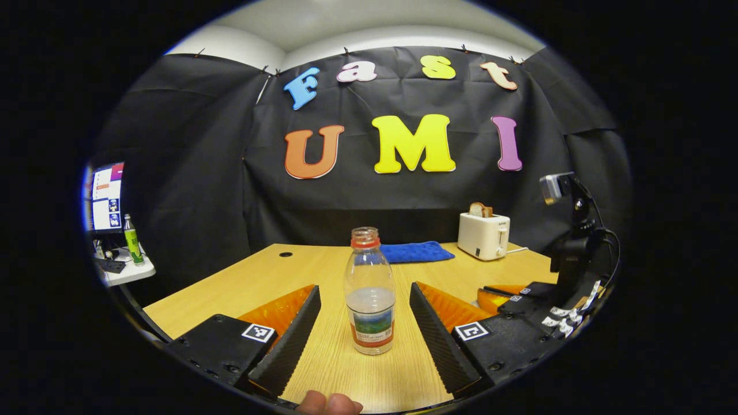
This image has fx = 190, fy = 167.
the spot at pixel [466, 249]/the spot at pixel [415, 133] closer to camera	the spot at pixel [466, 249]
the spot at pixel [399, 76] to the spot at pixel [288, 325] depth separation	59 cm
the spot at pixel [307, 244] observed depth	79 cm
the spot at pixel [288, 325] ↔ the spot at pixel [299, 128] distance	91 cm
